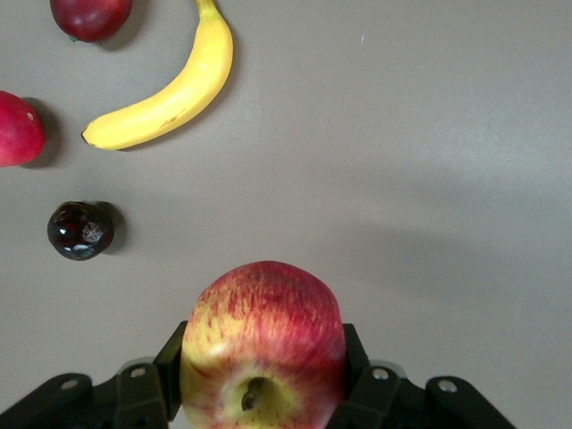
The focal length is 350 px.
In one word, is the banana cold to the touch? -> Unknown
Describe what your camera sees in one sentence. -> A black gripper is around a red and yellow apple above a plain grey surface, with a yellow banana, a small dark round fruit and two reddish fruits partly out of frame lying towards the left.
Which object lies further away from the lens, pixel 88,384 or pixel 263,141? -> Pixel 263,141
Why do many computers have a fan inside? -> The fan moves air through the computer to keep its parts from overheating.
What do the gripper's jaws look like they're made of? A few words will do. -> Black plastic with metal screws
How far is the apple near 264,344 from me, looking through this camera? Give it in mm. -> 116mm
